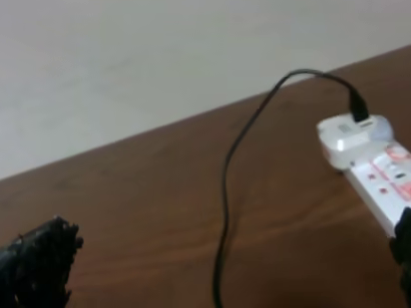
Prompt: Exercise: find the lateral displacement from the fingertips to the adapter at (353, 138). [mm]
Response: 129 millimetres to the right

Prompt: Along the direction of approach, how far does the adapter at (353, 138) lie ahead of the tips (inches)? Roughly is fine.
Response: 9 inches

